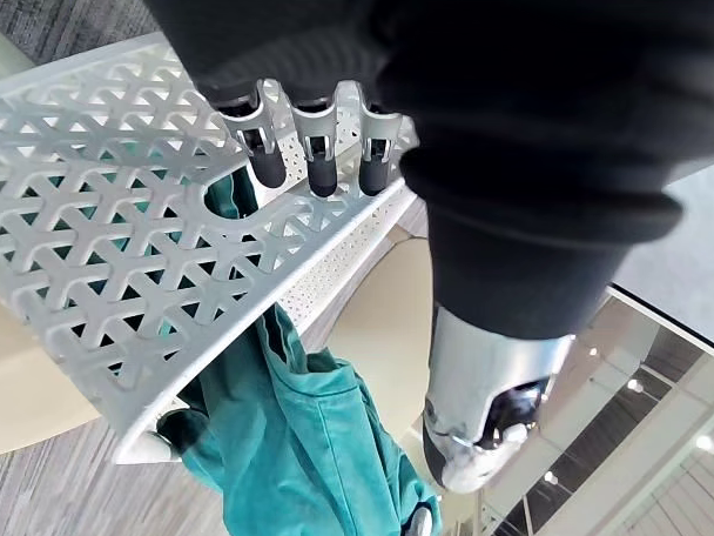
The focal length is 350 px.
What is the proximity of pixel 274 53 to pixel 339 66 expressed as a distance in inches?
0.47

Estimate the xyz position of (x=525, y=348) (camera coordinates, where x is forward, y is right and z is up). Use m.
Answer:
(0.086, 0.041, -0.020)

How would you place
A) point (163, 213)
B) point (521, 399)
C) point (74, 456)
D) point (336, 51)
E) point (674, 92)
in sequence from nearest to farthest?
point (674, 92)
point (336, 51)
point (521, 399)
point (163, 213)
point (74, 456)

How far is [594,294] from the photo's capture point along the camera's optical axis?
72 millimetres

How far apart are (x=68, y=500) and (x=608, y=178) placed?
1542 mm

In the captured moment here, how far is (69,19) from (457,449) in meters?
0.714

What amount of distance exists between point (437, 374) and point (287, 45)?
0.097 metres

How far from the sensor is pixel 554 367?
9.3cm

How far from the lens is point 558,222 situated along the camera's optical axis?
0.054 metres

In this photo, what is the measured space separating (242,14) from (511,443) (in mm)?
132

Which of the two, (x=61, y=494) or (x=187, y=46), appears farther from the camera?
(x=61, y=494)

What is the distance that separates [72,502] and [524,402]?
1517 mm

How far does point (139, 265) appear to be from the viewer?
12.7cm

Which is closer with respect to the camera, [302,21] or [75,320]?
[302,21]

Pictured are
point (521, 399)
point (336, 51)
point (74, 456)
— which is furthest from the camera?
point (74, 456)

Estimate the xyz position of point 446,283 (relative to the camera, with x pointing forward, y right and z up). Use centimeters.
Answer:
(8.6, 2.2, -0.4)

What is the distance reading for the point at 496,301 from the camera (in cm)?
8.0

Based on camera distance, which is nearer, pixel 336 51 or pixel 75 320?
pixel 336 51

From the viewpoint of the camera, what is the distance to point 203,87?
0.080 meters

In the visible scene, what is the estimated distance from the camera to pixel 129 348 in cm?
11.4

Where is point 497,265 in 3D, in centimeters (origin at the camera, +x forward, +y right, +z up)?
(7.2, 2.9, 0.1)

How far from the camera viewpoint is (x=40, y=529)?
3.353 ft

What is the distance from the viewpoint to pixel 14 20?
0.460 m
